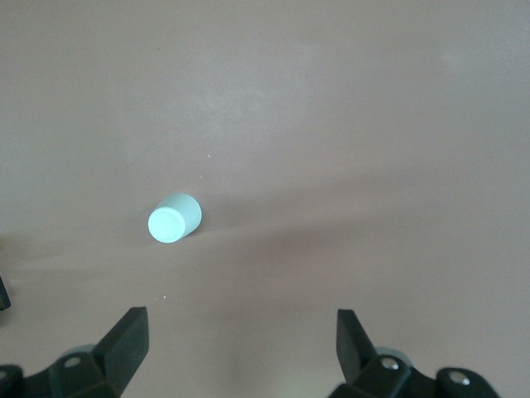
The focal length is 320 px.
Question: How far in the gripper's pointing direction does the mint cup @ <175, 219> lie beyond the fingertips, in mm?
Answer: 316

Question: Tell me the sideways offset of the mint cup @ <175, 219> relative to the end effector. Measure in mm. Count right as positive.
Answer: -123

